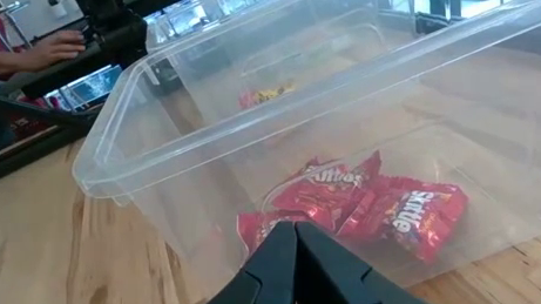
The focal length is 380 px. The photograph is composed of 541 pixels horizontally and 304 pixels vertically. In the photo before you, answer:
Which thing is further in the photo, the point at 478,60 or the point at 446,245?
the point at 446,245

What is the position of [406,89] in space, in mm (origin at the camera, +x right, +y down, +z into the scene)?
(52, -24, 148)

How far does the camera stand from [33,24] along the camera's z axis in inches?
109.19

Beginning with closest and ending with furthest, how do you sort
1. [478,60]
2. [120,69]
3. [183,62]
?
[478,60], [183,62], [120,69]

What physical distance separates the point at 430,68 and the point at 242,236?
0.339 feet

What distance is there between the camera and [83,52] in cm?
62.6

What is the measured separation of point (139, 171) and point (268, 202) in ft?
0.187

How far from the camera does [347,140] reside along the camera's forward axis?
156mm

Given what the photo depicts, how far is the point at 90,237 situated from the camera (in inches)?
15.53

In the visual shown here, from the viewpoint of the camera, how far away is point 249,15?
294 millimetres

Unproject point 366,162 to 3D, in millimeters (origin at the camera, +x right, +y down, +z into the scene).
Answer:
(41, 5, 164)

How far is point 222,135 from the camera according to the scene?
0.140 meters

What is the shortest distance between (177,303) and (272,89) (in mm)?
186

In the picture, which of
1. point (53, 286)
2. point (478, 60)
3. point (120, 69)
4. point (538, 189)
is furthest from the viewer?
point (120, 69)

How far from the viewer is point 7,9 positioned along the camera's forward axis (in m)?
2.488

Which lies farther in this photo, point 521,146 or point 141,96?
point 141,96

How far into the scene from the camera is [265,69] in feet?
1.034

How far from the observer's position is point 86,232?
1.333ft

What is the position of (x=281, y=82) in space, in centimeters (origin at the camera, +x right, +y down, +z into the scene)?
(0.9, -5.8, 32.4)

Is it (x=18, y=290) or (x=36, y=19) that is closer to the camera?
(x=18, y=290)

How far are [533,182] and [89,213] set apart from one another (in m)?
0.430

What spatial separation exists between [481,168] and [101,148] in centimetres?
17.5

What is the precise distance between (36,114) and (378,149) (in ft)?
2.155
